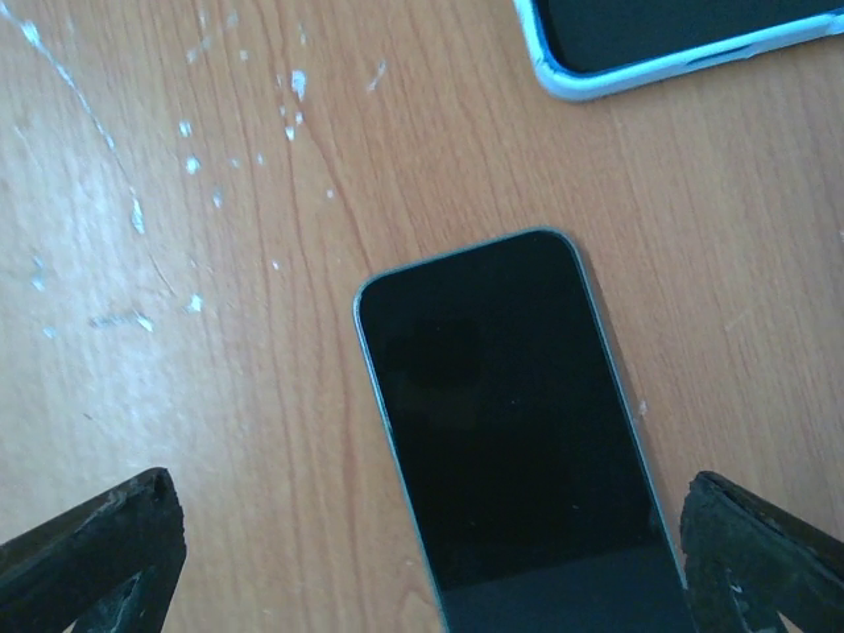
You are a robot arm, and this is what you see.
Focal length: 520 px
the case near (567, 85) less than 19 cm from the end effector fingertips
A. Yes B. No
A
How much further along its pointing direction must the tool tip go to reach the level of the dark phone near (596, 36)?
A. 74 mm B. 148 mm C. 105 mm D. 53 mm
C
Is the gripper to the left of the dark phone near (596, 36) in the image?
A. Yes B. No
A
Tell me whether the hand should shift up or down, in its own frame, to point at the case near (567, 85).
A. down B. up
B
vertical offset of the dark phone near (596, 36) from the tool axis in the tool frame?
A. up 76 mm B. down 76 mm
A
